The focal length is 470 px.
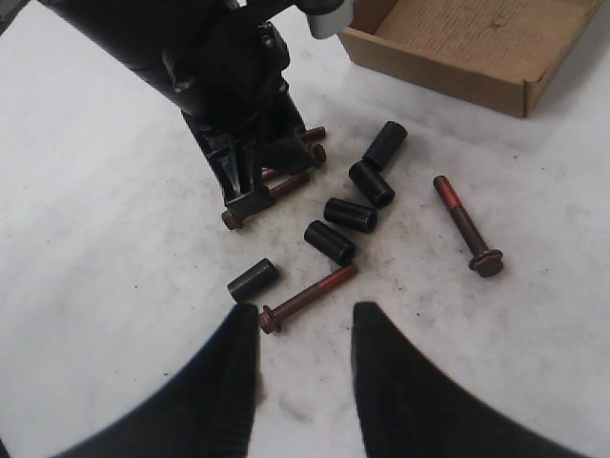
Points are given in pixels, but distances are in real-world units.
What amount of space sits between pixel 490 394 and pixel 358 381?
0.19 metres

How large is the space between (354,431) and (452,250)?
0.417 ft

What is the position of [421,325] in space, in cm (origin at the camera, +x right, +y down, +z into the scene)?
(7.2, 7.3, 29.0)

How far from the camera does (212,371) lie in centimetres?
8.3

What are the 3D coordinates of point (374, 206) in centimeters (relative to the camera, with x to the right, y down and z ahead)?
(4.9, -0.1, 33.0)

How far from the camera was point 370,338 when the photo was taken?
9.6cm

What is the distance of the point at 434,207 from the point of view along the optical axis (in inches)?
12.62

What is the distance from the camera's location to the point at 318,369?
301 mm

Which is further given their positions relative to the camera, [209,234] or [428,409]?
[209,234]

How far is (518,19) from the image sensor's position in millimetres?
354

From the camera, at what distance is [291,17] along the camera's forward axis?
449 mm

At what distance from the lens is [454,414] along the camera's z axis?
0.231 ft

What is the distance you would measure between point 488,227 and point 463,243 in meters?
0.02

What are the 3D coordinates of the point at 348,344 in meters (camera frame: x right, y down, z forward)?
(0.028, 0.088, 0.301)

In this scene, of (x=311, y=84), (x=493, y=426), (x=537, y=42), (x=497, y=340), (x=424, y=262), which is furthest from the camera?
(x=311, y=84)

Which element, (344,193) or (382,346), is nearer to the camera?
(382,346)

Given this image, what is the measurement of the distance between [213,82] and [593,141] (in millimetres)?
241

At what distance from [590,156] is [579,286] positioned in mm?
87

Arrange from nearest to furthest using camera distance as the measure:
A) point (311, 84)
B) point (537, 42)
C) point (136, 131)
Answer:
point (537, 42) < point (311, 84) < point (136, 131)

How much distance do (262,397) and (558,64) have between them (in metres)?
0.30

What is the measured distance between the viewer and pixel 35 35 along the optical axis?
612mm

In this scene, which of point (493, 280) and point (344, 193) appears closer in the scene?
point (493, 280)

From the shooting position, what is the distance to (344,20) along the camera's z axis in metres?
0.23
